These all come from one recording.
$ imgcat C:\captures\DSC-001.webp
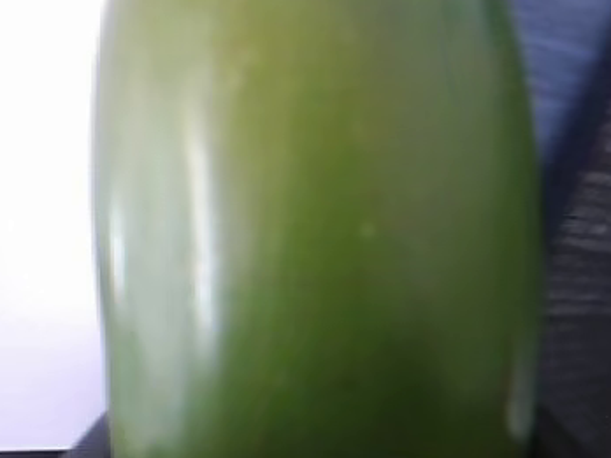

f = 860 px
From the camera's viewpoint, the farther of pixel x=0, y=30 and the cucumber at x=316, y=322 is pixel x=0, y=30.
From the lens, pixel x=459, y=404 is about 8.8 cm away.
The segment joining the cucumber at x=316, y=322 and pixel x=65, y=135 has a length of 61.6 cm.
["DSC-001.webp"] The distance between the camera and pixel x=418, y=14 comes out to 8.5 cm.
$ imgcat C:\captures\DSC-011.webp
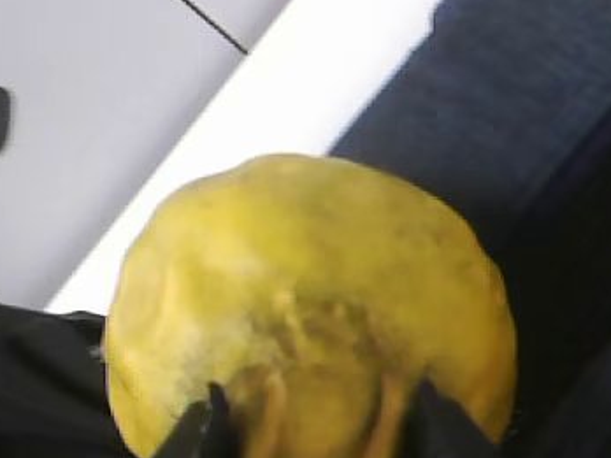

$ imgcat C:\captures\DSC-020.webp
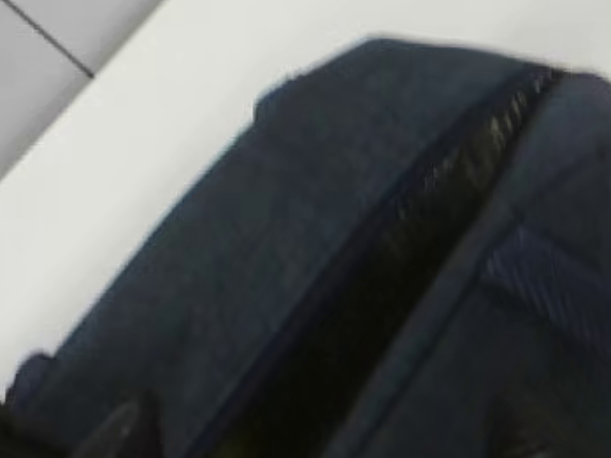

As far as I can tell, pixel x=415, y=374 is 19.0 cm from the camera.
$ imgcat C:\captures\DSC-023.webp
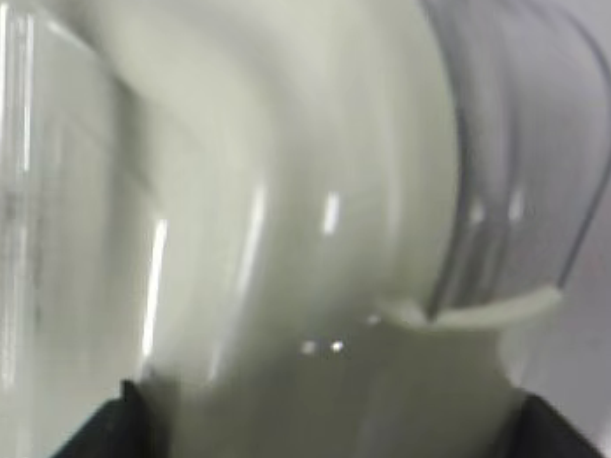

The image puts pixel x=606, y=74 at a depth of 12.1 cm.
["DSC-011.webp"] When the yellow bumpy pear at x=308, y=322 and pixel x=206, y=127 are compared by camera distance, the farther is pixel x=206, y=127.
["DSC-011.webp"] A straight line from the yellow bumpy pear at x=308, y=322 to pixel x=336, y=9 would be 60.4 cm long.
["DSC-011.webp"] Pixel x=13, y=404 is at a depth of 23.3 cm.
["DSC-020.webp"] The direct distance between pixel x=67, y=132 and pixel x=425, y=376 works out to 63.0 cm.
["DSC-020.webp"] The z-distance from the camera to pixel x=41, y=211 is 71.7 cm.
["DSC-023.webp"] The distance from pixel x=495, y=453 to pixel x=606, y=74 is 5.5 cm.
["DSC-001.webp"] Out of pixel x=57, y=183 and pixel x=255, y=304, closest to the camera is pixel x=255, y=304.
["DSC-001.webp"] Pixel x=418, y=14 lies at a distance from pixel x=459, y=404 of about 3.9 cm.
